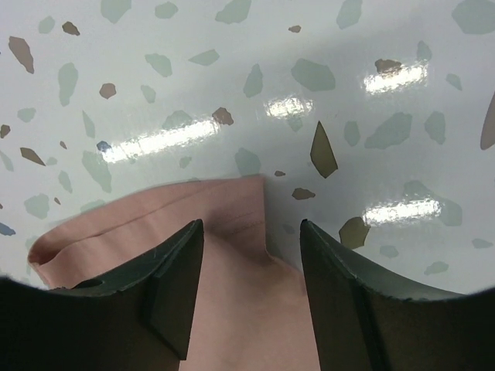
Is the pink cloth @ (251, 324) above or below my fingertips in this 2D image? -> below
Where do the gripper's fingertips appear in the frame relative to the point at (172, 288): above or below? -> above
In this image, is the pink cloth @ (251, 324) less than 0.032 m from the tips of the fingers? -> no
